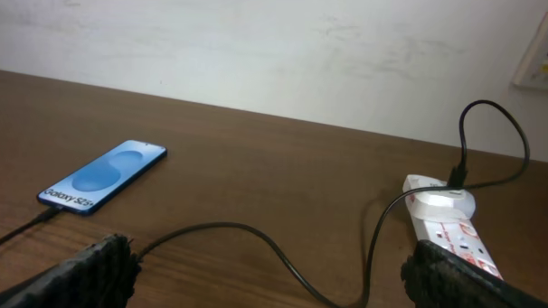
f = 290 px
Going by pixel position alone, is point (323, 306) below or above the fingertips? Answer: below
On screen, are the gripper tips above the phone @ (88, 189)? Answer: no
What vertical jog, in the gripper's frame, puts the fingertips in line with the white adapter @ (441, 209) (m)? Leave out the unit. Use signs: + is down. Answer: 0.138
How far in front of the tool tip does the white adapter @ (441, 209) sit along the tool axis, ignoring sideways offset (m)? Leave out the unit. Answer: 0.208
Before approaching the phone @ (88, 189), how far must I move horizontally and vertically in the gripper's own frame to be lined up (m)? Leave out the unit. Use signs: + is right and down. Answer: [-0.229, 0.126]
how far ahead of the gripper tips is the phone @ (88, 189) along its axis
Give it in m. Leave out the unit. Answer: 0.229
